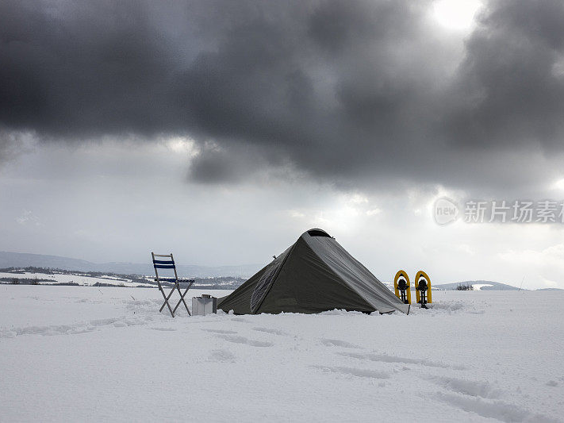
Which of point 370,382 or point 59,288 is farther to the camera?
point 59,288

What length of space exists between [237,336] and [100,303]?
6626 mm

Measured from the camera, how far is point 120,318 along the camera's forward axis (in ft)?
20.5

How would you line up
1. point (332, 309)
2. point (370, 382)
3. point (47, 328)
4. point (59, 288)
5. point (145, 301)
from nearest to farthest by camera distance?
point (370, 382)
point (47, 328)
point (332, 309)
point (145, 301)
point (59, 288)

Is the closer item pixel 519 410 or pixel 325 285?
pixel 519 410

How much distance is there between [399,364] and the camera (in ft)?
10.5

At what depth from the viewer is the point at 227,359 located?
11.4ft

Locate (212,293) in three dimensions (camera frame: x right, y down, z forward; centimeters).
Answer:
(-304, 359, 1744)

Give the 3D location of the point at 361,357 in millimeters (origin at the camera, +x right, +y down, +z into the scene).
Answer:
(694, 1279, 3448)

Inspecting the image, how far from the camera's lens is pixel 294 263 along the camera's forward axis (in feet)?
25.5

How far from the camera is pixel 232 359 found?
3.45 meters

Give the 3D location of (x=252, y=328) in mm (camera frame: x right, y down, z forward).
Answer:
(-385, 1542, 5242)

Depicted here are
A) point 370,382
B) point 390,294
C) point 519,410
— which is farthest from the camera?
point 390,294

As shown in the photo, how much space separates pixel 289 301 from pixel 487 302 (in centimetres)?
674

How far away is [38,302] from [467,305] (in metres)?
10.1

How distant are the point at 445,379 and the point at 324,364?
93 centimetres

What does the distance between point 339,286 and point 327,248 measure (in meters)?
1.26

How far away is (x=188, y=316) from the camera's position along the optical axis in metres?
7.22

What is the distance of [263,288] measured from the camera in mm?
7942

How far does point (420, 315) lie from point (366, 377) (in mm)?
4736

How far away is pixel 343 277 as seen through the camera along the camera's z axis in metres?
7.54

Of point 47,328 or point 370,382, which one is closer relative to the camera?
point 370,382

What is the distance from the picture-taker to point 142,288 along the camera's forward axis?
21663 mm
